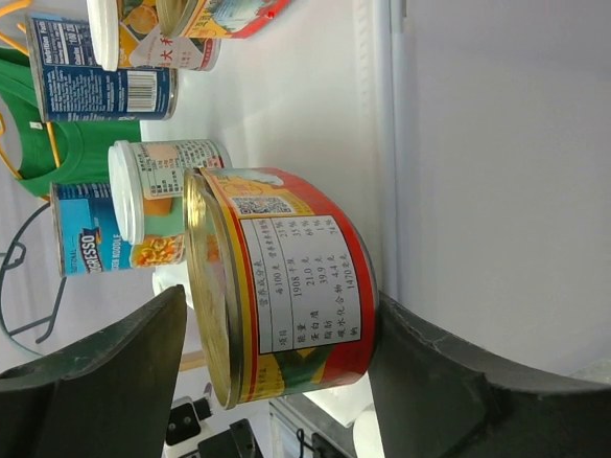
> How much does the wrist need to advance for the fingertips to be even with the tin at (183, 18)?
Looks like 110 millimeters.
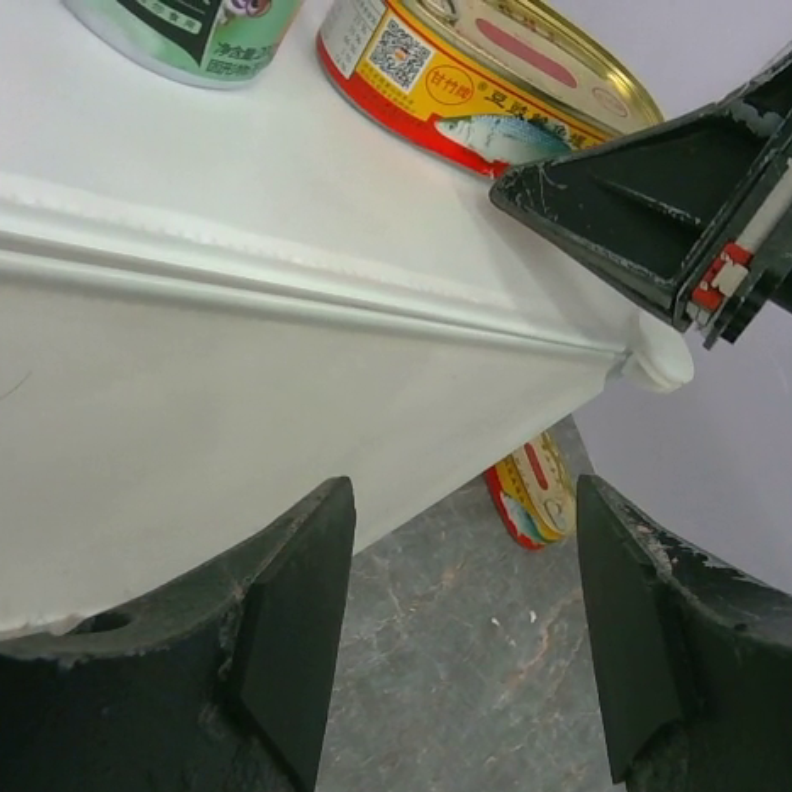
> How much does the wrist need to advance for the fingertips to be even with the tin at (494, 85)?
Looks like 148 millimeters.
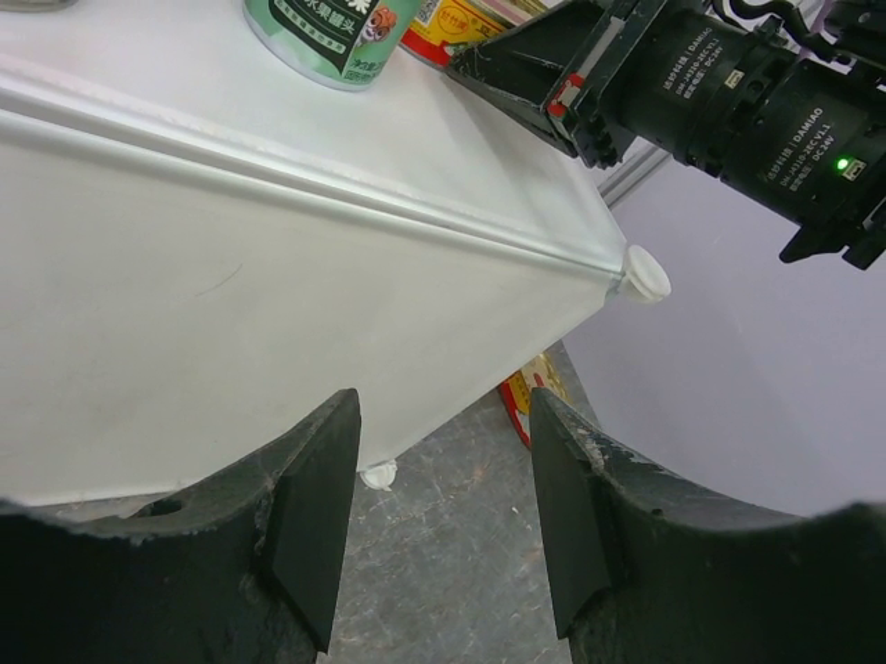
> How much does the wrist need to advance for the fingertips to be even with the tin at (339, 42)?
Looks like 149 millimeters.
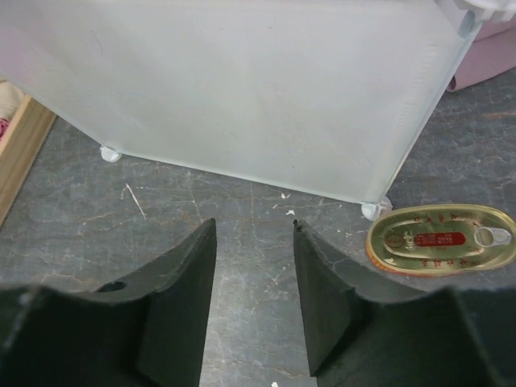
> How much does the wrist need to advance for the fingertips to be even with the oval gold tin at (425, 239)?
Looks like 91 millimeters.
